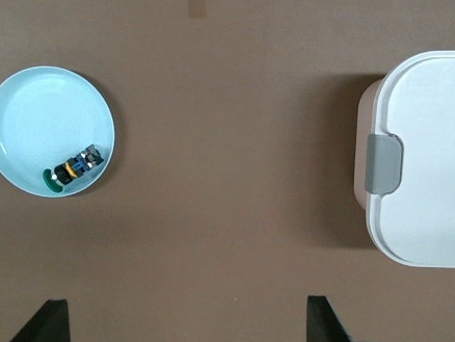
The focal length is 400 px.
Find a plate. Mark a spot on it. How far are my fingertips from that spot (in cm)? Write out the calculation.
Where the fingertips would meet: at (190, 305), depth ≈ 16.4 cm
Plate: at (45, 114), depth ≈ 57.8 cm
Ahead = object depth - fingertip depth = 57.8 - 16.4 = 41.4 cm
Right of the fingertips ≈ -23.6 cm
Down from the fingertips ≈ -11.7 cm
Total distance = √(ahead² + right² + down²) = √(41.4² + (-23.6)² + (-11.7)²) = 49.1 cm
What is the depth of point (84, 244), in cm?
60.9
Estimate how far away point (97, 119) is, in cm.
57.5
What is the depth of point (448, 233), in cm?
44.4
